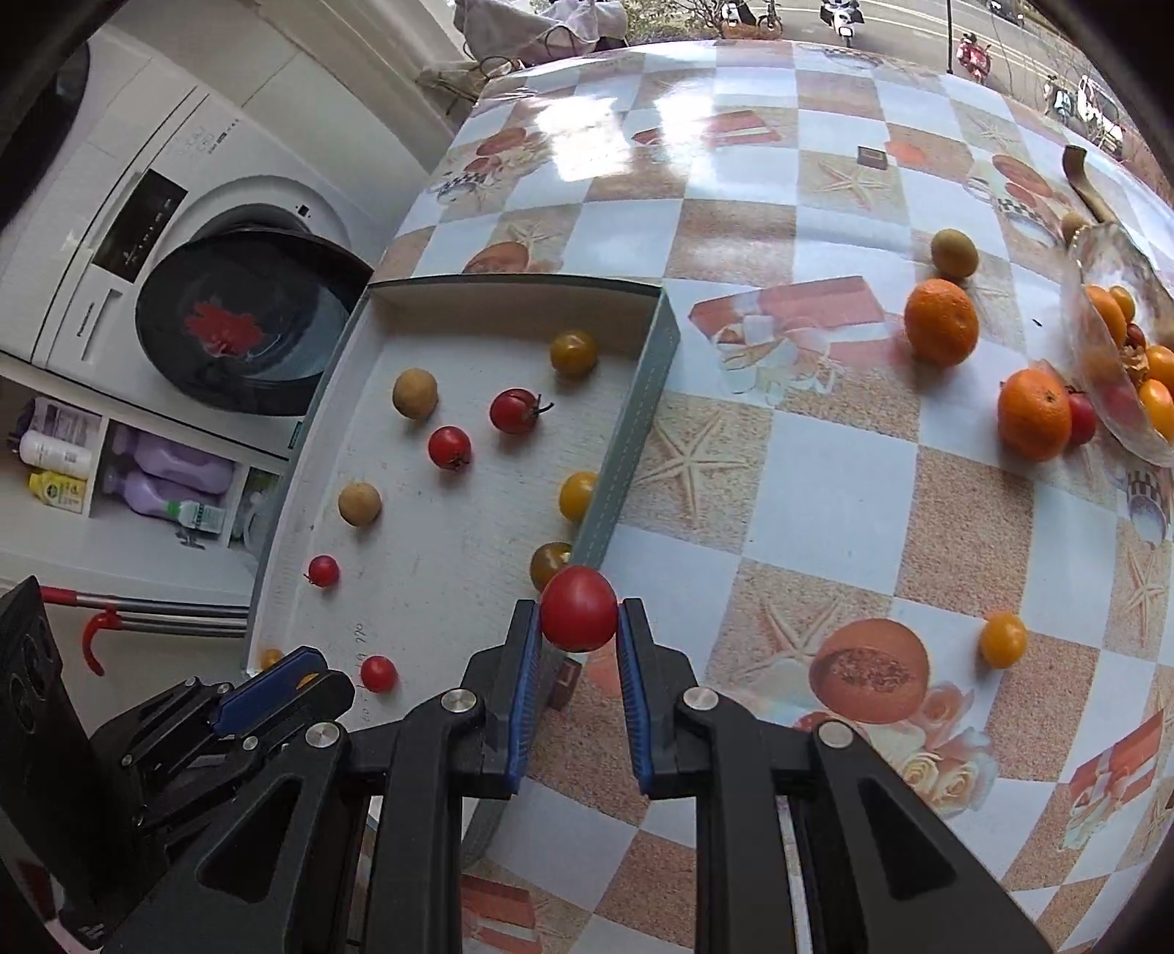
### Test: the red cherry tomato at pixel [577, 604] width greater than 0.9 centimetres? Return a boolean.
True

### So how far away from us is the red cherry tomato at pixel [577, 604] in this picture? Reply in plain English.
Along the camera's viewing axis, the red cherry tomato at pixel [577, 604] is 11.3 centimetres out.

